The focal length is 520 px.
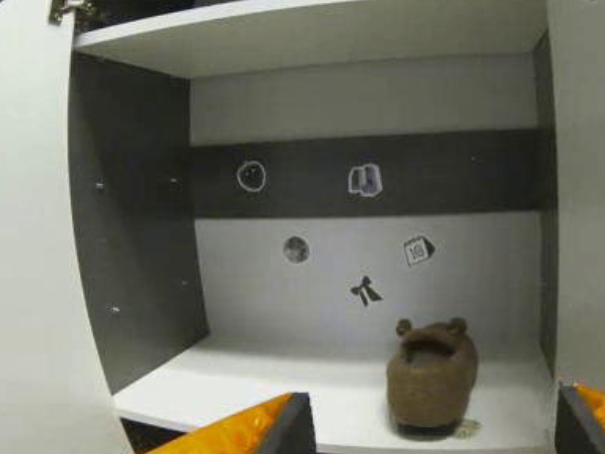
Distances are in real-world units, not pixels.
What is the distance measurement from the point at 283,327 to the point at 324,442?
31.9cm

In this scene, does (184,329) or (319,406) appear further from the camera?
(184,329)

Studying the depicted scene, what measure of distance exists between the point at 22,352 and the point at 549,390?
0.541 m

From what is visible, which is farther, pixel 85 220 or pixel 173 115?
pixel 173 115

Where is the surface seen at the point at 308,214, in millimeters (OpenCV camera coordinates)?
(9, -20, 721)

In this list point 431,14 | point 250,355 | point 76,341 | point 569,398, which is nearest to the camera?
point 569,398

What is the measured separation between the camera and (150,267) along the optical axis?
0.657 meters

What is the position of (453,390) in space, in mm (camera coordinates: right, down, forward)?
(134, 180, 442)

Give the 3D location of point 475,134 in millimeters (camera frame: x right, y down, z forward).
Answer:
(227, -139, 627)

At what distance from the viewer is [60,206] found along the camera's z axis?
0.489 metres

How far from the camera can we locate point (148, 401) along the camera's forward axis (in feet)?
1.785

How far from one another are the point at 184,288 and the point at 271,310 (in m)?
0.135

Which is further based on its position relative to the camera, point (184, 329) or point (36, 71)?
point (184, 329)

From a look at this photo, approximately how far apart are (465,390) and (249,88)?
1.797 ft

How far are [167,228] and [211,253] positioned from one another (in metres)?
0.104

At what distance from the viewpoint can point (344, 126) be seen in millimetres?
685

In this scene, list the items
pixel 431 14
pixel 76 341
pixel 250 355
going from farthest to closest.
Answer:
pixel 250 355, pixel 76 341, pixel 431 14

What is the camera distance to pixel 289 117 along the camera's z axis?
0.709m

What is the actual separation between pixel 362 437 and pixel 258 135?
1.591ft

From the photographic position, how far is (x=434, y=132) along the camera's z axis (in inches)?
25.40

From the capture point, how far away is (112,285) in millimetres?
574

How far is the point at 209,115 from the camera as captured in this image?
74.9 cm

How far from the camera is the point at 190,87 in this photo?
2.468 ft
